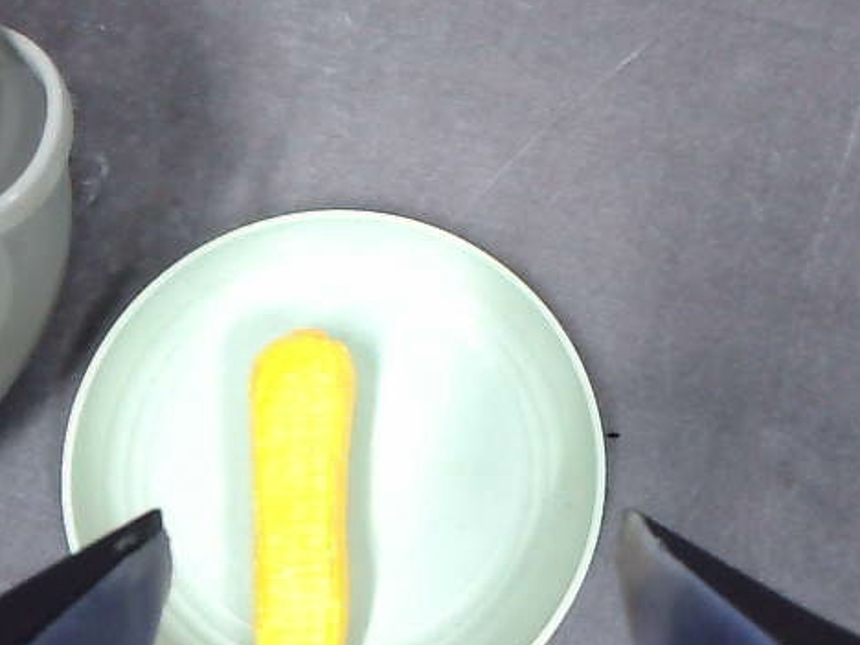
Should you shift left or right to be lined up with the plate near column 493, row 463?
right
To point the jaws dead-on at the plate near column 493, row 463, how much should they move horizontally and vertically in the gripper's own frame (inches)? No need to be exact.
right by 2 in / down by 3 in
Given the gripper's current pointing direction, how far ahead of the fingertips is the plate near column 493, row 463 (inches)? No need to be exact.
7 in
